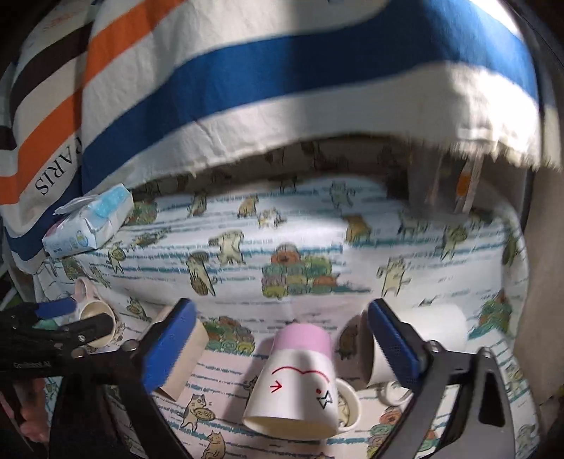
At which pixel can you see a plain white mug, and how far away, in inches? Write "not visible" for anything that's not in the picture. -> (443, 328), 6.0 inches
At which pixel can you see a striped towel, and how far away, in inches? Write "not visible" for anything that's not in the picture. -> (282, 88), 6.4 inches
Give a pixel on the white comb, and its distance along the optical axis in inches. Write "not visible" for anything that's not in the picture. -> not visible
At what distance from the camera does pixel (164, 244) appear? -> 8.2 inches.
